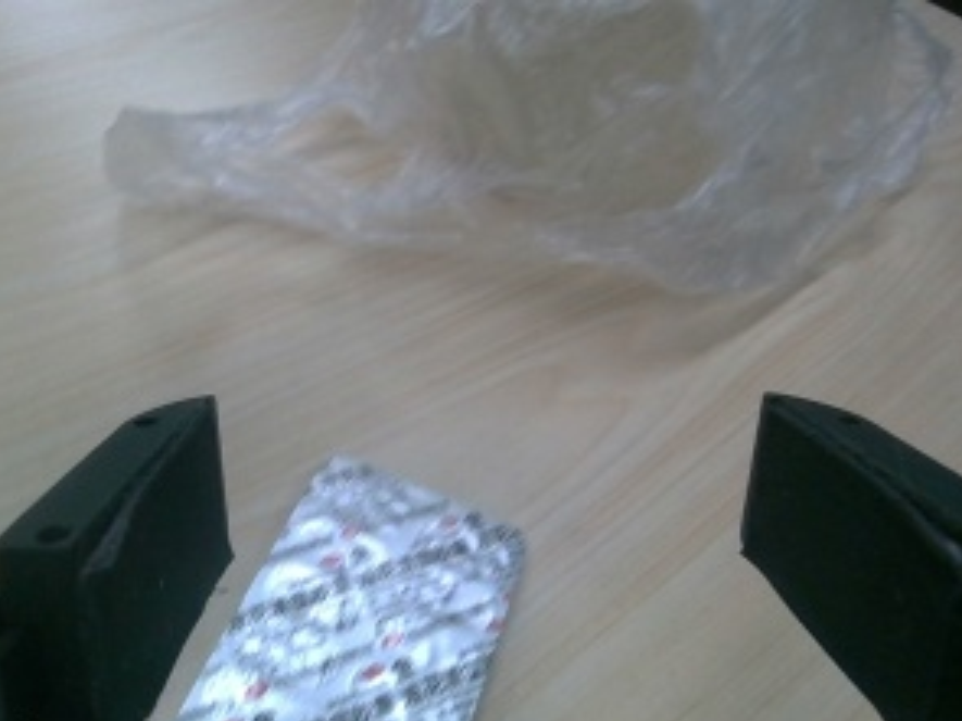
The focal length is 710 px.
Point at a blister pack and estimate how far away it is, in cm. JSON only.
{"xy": [357, 650], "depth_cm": 15.6}
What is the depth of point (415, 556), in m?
0.172
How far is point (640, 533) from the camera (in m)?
0.196
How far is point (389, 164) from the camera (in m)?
0.280
